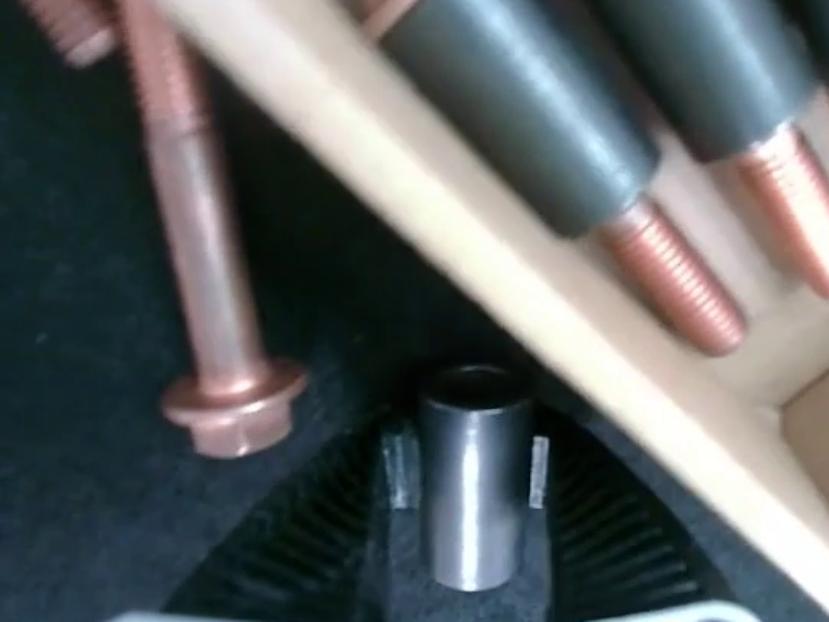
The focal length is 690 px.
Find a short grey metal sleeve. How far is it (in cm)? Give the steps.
Position in the image: (475, 494)
Edges: (477, 364), (486, 589)
Size in the image = sqrt((486 - 477)^2 + (589 - 364)^2) = 225 px
Physical size ≈ 3.7 cm
Distance from the camera = focal length * physical size / size in the image = 690 * 3.7 / 225 = 11.3 cm
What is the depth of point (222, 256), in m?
0.089
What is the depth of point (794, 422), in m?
0.123
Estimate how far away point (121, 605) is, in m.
0.133
